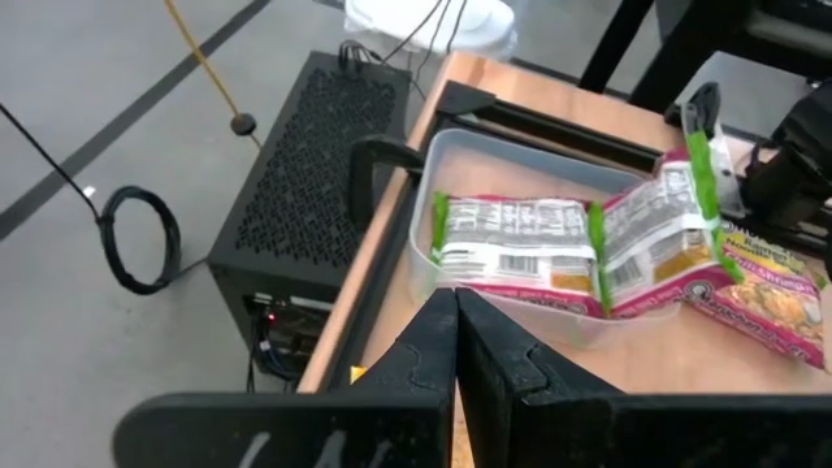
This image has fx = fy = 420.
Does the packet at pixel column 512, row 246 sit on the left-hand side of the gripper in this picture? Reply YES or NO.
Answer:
NO
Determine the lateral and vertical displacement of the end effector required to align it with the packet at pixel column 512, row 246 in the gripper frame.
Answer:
Right by 2.5 inches, then down by 2.6 inches.
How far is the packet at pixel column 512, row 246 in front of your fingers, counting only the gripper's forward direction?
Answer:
Roughly 8.8 inches.
